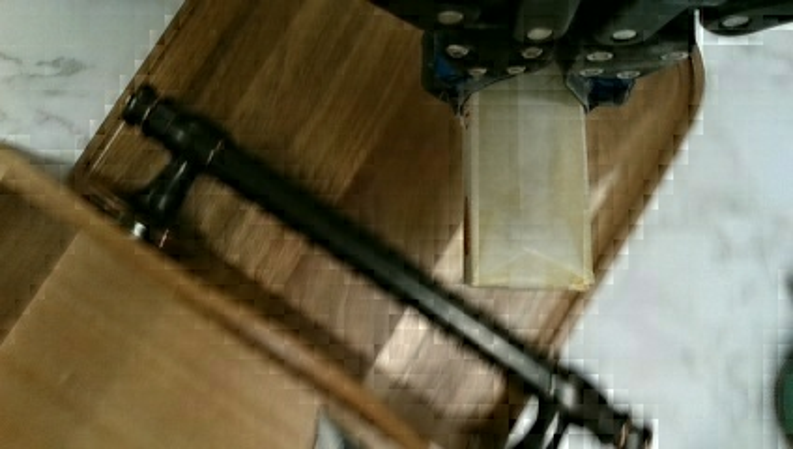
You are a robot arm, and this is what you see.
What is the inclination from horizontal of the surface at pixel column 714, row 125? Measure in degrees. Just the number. 0
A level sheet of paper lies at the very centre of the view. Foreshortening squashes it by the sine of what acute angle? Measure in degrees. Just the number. 85
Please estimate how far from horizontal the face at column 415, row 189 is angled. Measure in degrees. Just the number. 2
